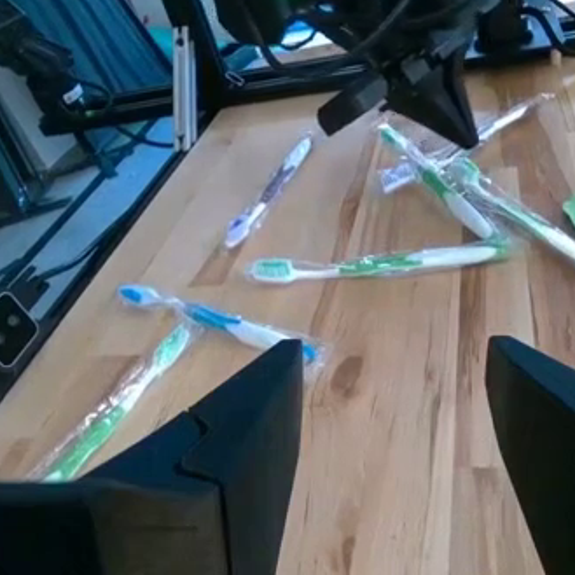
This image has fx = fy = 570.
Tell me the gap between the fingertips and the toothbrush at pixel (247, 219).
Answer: 39.9 centimetres
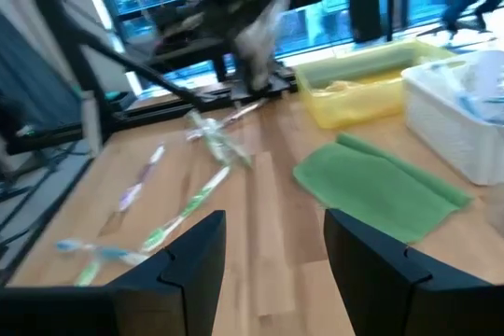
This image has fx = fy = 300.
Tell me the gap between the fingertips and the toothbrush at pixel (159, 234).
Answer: 31.8 centimetres
